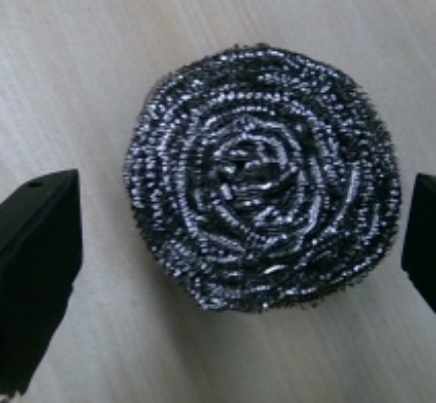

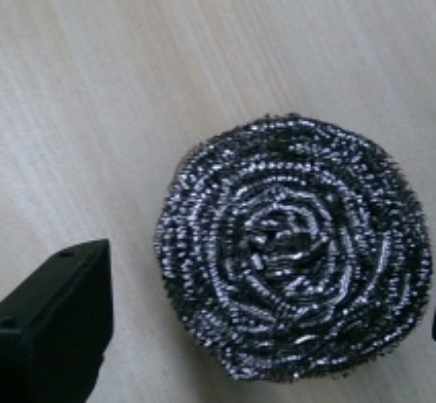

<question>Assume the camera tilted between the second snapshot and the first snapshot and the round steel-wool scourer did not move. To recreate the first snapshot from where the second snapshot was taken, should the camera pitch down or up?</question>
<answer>Down.</answer>
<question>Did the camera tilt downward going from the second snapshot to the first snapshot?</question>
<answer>Yes.</answer>
